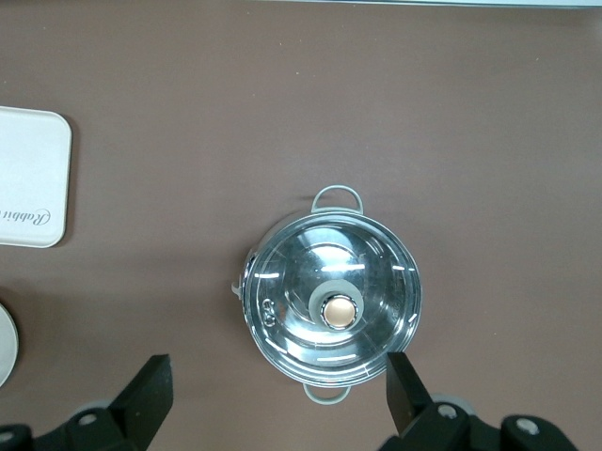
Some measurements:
How far must the end effector move forward until its tips are level with the pot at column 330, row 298?
1. 10.8 in
2. 20.6 in
1
Lateral offset direction of the pot relative to the TCP: left or right?
1. right
2. left
1
